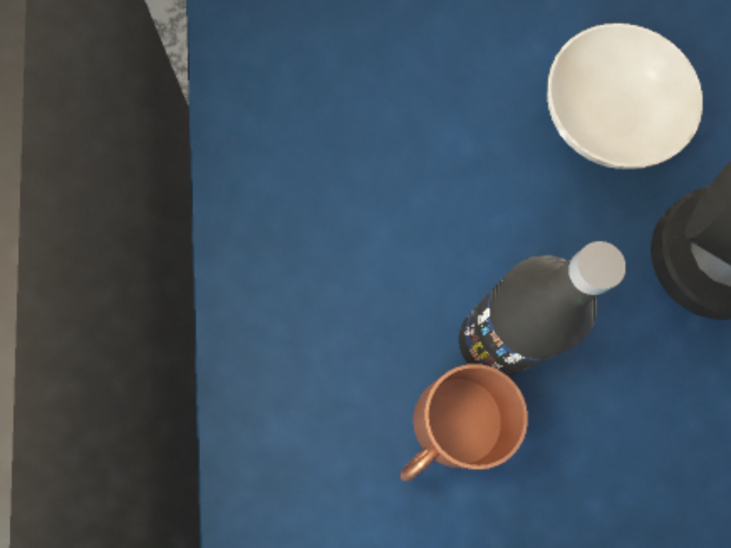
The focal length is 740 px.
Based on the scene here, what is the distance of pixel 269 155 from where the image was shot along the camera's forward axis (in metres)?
0.781

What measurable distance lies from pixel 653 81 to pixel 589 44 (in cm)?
8.2

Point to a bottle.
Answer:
[540, 309]

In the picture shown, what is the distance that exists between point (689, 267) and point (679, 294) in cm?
2.9

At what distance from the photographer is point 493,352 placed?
63.1 centimetres

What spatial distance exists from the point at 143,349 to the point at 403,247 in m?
0.282

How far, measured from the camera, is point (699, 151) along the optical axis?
80.3cm

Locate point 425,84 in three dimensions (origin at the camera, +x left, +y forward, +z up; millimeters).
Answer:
(-65, 808, 207)

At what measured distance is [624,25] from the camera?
78.1 cm

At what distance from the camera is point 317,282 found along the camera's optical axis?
2.460ft

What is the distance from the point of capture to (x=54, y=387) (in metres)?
0.495

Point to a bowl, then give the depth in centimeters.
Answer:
(624, 96), 81.1 centimeters

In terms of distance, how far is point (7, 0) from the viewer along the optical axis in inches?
19.35

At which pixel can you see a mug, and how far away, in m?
(468,421), 0.718 m

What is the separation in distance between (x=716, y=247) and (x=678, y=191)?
15.3cm

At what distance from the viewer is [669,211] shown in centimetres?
75.2

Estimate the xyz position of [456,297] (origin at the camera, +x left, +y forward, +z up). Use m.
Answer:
(-0.093, 0.752, -0.024)
